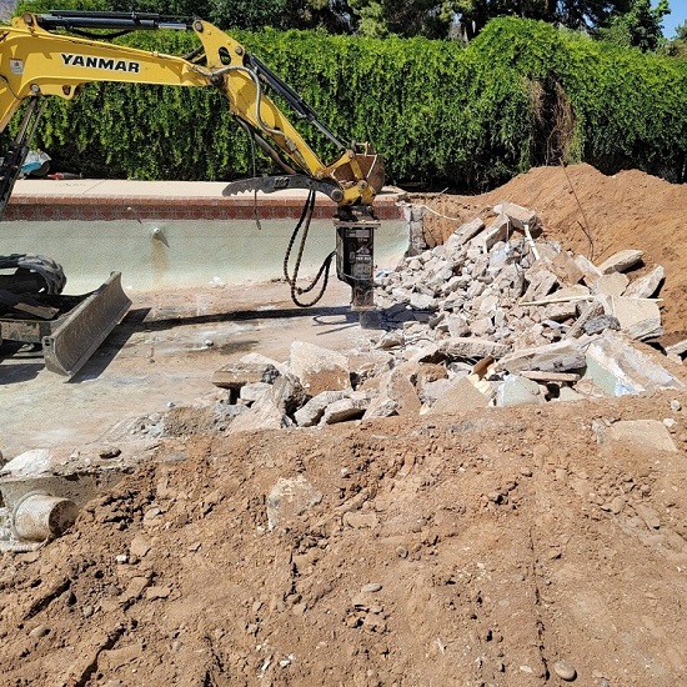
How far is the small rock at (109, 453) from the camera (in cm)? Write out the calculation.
Edge pixels: (98, 453), (121, 452)
Real size: about 13.8 cm
Size in the image = sqrt((121 - 98)^2 + (453 - 452)^2) = 23 px
Focal length: about 700 px
Distance from the camera = focal length * real size / size in the image = 700 * 13.8 / 23 = 420.0 cm
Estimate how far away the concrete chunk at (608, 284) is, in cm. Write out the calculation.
Edge pixels: (593, 284), (628, 284)
Real size: about 36.3 cm
Size in the image = 628 - 593 = 35 px
Distance from the camera = focal length * real size / size in the image = 700 * 36.3 / 35 = 726.0 cm
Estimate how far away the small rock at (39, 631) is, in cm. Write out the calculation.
Edge pixels: (30, 636), (48, 627)
Real size: about 8.8 cm
Size in the image = sqrt((48 - 30)^2 + (636 - 627)^2) = 20 px
Distance from the camera = focal length * real size / size in the image = 700 * 8.8 / 20 = 308.0 cm
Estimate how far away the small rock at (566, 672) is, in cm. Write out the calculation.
Edge pixels: (554, 671), (576, 671)
Real size: about 8.4 cm
Size in the image = 576 - 554 = 22 px
Distance from the camera = focal length * real size / size in the image = 700 * 8.4 / 22 = 267.3 cm
